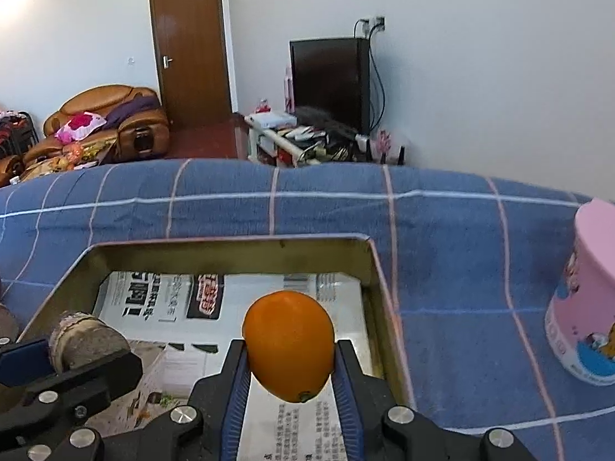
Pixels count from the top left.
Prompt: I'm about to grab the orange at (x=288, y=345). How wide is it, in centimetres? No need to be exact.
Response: I'd put it at 3 centimetres.

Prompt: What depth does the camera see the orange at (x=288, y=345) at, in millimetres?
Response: Estimated at 106 millimetres.

